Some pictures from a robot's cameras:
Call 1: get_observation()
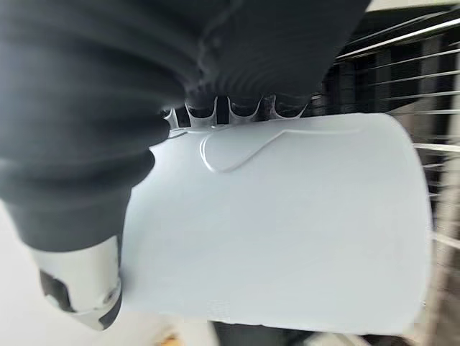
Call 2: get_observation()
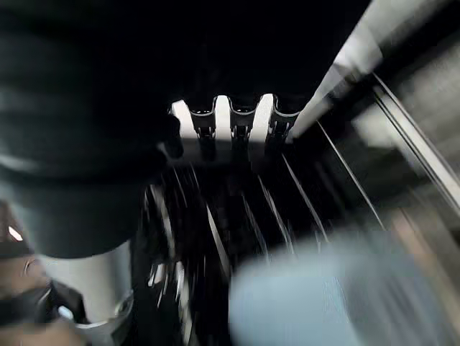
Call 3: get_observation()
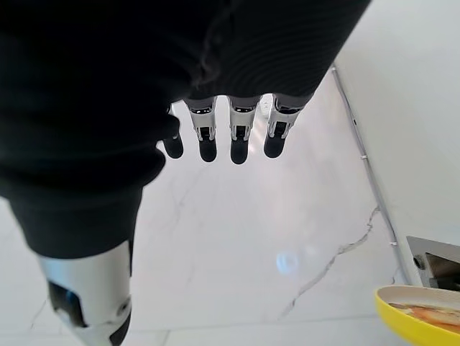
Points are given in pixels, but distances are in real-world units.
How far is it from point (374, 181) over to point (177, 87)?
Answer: roughly 25.4 inches
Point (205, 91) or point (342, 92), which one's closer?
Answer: Should be point (205, 91).
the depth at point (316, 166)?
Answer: Close to 24.3 inches.
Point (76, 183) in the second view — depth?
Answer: Roughly 2.4 inches from the viewpoint.
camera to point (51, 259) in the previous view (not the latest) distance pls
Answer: 3.6 inches.
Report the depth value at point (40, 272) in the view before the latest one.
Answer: About 8.7 inches from the camera.
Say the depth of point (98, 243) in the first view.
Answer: Approximately 2.9 inches.
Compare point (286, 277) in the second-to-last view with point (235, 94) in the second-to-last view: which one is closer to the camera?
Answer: Point (235, 94) in the second-to-last view, it seems.
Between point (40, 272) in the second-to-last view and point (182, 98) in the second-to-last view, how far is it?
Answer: It's about 9.9 inches.
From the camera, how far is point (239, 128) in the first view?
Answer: It's about 4.0 inches away.
